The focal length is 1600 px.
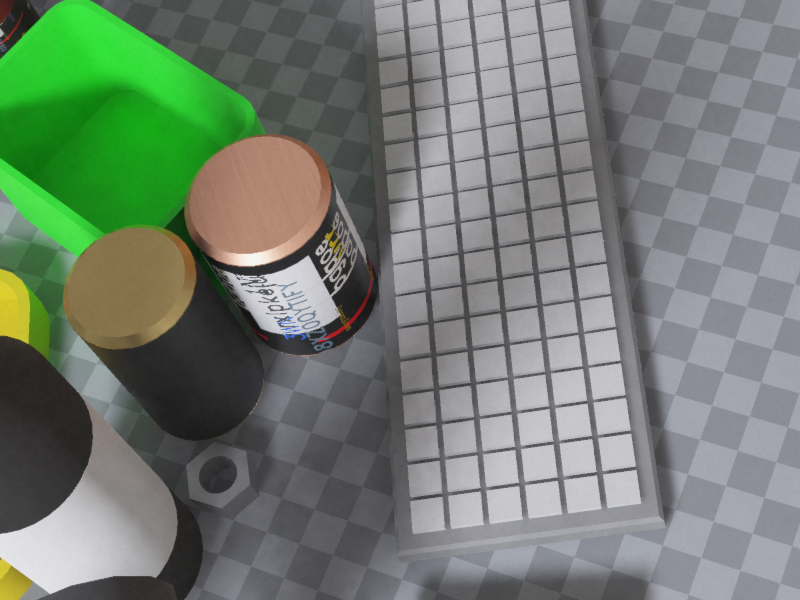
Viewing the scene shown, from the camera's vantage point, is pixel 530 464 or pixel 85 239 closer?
pixel 530 464

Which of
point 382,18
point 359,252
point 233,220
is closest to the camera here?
point 233,220

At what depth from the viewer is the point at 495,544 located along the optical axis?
0.77 metres

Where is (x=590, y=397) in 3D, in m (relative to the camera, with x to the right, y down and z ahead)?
(0.094, 0.048, 0.793)

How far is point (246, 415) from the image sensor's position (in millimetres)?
837

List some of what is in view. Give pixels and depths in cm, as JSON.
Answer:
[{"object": "nut", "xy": [211, 466], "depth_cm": 82.5}, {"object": "keyboard", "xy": [501, 281], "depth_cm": 83.3}]

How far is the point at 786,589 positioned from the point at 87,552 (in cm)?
32.1

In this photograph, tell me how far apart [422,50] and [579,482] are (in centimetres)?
27.7

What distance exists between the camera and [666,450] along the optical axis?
0.79 metres

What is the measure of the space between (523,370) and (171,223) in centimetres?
19.2

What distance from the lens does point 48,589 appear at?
0.75 m

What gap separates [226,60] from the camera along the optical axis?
0.96 m

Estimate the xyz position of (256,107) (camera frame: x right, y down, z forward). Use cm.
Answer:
(-8.4, -11.3, 93.5)

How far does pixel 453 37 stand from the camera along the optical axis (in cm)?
90.7

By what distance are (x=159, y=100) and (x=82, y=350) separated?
15.8 cm

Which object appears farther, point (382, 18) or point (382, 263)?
point (382, 18)

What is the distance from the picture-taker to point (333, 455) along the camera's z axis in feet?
2.70

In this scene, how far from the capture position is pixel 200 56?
961mm
